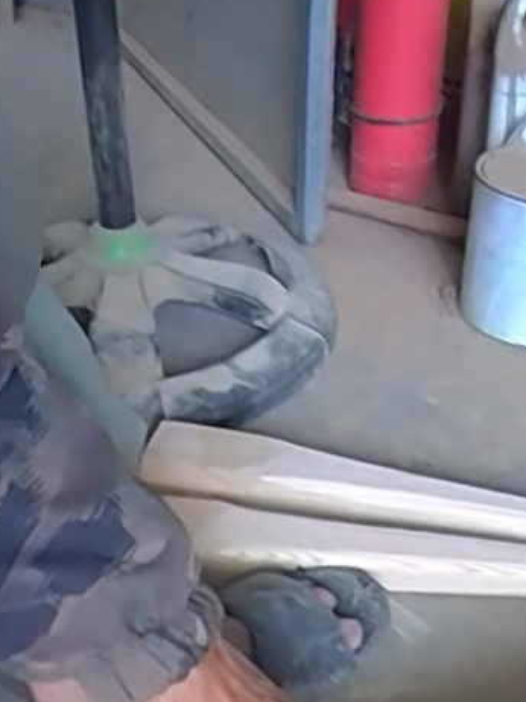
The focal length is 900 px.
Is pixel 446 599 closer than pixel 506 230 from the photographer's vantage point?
Yes

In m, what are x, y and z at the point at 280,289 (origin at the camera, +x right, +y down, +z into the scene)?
(0.020, -0.070, 1.022)

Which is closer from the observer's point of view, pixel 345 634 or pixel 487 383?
pixel 345 634

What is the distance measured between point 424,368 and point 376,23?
0.532 meters

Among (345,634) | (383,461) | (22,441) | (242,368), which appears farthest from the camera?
(242,368)

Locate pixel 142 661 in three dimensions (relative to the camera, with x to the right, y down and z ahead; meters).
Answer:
(-0.054, 0.139, 0.416)

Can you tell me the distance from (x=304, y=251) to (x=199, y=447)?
0.426 meters

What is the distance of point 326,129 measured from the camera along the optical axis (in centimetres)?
111.9

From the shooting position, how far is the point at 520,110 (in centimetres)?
103.9

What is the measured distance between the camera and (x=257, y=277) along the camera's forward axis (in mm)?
1017

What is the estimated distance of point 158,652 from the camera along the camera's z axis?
41.6cm

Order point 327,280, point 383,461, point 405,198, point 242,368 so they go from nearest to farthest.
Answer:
1. point 383,461
2. point 242,368
3. point 327,280
4. point 405,198

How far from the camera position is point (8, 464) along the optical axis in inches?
15.60

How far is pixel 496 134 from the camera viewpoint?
42.20 inches

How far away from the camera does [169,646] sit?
41.7cm

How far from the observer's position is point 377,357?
3.257 ft

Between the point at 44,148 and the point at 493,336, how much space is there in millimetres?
1481

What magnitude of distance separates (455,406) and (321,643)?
37.7cm

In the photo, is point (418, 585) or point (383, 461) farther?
point (383, 461)

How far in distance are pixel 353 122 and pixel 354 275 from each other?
309 millimetres

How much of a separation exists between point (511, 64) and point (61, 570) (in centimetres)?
82.0

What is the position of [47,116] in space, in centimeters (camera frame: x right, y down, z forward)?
(-50.3, -55.1, 212.8)

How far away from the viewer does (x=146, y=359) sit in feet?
2.964
